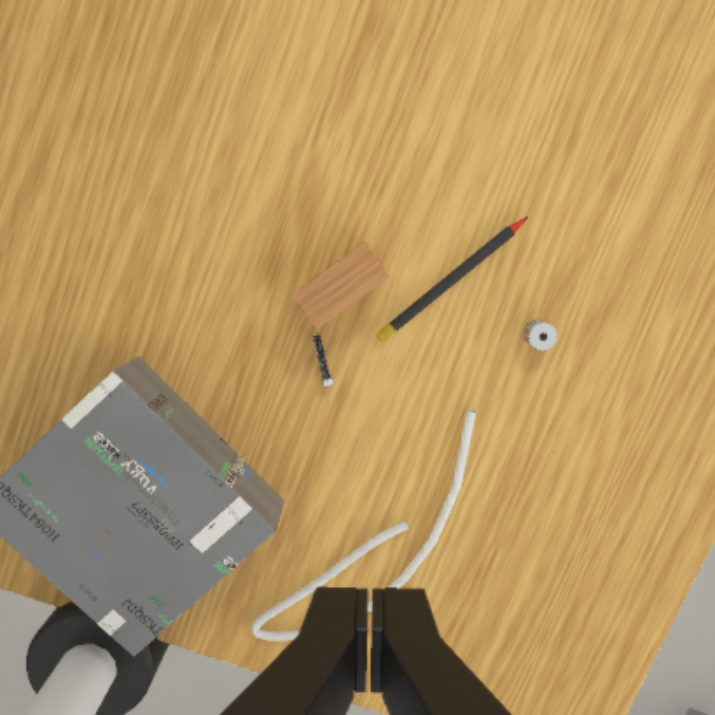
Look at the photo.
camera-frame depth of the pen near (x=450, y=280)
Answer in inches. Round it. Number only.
18

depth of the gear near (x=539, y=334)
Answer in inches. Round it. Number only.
18

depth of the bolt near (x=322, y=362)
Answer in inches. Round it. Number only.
18

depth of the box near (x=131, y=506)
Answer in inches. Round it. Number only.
17

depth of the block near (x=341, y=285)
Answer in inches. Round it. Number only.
17

